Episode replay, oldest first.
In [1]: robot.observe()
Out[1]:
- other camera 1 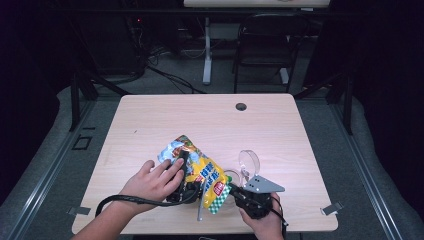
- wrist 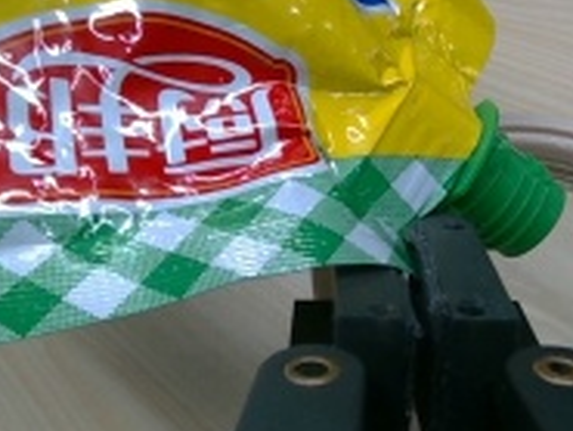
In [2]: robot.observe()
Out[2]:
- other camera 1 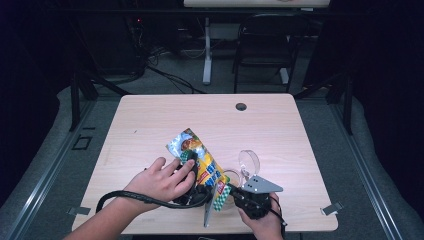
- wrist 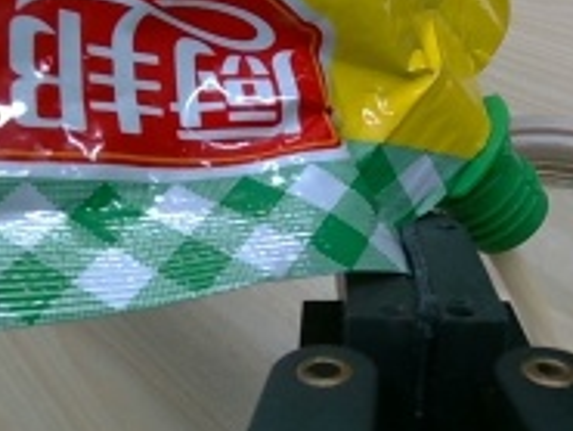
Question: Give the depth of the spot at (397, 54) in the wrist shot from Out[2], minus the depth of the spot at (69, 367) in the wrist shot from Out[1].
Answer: -14.7 centimetres

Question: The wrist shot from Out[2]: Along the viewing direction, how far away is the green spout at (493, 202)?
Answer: 10.7 centimetres

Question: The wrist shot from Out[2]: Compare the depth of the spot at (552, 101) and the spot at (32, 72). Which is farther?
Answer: the spot at (552, 101)

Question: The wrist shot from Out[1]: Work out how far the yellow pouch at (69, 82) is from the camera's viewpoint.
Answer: 8.3 centimetres

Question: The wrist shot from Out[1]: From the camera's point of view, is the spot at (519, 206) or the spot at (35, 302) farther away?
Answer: the spot at (519, 206)

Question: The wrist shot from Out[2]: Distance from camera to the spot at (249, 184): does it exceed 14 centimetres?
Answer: no

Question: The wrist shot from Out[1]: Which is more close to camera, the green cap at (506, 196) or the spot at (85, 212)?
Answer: the spot at (85, 212)

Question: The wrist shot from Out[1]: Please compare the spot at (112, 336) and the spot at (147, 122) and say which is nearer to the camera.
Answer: the spot at (147, 122)

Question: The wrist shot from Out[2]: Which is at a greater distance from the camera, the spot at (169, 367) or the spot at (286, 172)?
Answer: the spot at (169, 367)

